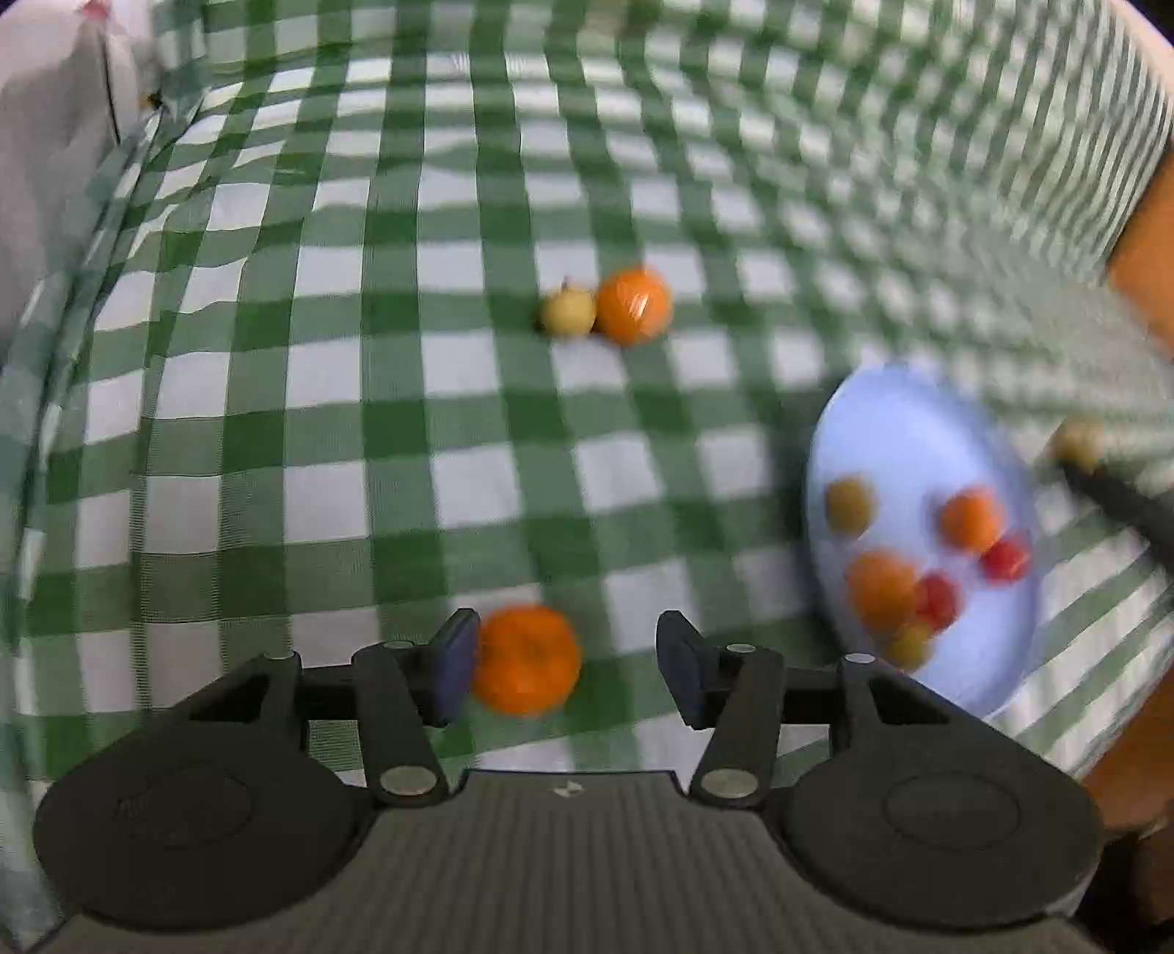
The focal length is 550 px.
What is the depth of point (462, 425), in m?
0.224
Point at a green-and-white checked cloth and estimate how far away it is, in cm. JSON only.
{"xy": [291, 415], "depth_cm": 20.5}
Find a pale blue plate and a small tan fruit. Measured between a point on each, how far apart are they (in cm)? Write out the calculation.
Pale blue plate: pixel (899, 428), depth ≈ 27.7 cm
Small tan fruit: pixel (569, 310), depth ≈ 24.1 cm
Difference in the image plane ≈ 19.8 cm
Depth difference = 27.7 − 24.1 = 3.6 cm
Total distance = √(difference in the image plane² + depth difference²) = √(19.8² + 3.6²) = 20.1 cm
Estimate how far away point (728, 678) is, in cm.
9.4
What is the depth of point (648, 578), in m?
0.217
